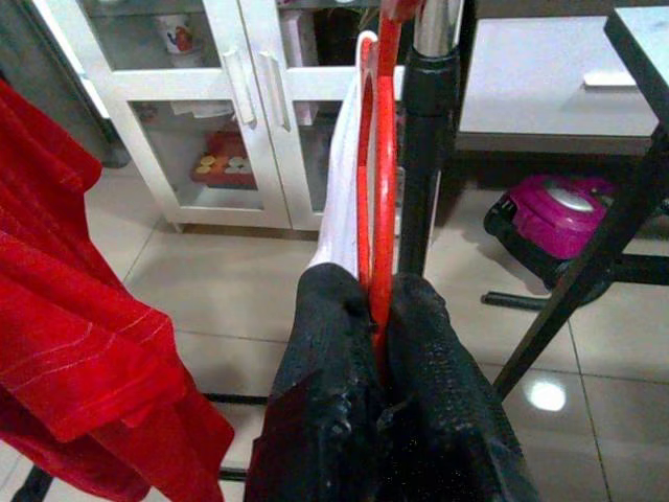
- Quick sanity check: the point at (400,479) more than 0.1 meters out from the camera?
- No
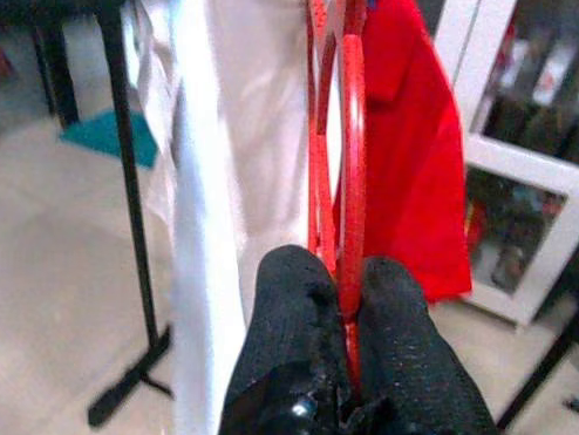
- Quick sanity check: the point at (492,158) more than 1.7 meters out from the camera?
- No
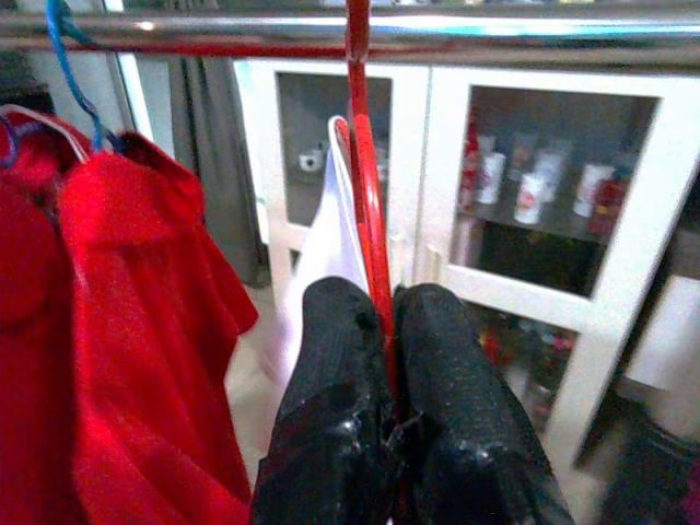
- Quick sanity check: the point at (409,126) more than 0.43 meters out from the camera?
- Yes
